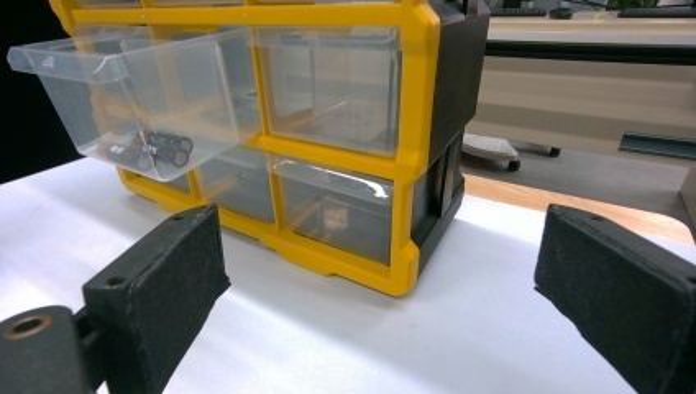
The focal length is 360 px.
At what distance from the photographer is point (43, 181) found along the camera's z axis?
515 mm

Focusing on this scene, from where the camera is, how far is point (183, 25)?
29.1cm

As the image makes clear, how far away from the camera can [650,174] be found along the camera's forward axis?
187.2cm

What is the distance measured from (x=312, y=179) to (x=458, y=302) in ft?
0.49

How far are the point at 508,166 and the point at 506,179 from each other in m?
0.17

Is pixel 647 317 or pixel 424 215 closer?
pixel 647 317

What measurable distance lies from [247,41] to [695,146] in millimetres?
1501

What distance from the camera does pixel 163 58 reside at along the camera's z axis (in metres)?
0.21

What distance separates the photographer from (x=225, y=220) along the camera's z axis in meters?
0.37

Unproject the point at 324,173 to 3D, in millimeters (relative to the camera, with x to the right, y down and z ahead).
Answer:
(-18, -18, 274)

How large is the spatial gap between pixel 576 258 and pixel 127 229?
436 mm

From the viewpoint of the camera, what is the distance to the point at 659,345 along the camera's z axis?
0.06 m

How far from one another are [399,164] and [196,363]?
194 millimetres

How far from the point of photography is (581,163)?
79.92 inches

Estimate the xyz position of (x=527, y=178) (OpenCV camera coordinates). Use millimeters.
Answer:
(967, -99, 1908)

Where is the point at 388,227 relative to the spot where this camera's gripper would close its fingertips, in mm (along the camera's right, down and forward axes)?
(22, 17, 160)

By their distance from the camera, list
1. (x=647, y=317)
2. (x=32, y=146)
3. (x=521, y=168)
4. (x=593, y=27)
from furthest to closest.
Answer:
(x=521, y=168), (x=593, y=27), (x=32, y=146), (x=647, y=317)

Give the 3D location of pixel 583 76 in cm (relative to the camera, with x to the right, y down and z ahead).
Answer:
(81.0, -41.3, 121.4)

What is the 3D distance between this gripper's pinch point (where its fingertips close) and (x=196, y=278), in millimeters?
55

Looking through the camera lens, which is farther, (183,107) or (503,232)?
(503,232)

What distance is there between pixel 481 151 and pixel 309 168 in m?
1.86

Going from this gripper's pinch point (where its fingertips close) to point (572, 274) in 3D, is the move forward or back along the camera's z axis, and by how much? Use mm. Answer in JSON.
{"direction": "back", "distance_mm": 29}

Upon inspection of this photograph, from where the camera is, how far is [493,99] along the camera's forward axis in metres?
1.41

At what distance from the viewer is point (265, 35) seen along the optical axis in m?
0.25

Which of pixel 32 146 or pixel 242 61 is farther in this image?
pixel 32 146

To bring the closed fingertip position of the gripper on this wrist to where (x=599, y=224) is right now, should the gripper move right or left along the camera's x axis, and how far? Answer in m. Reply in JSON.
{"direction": "right", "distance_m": 0.049}

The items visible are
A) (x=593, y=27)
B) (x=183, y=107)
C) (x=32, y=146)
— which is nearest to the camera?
(x=183, y=107)
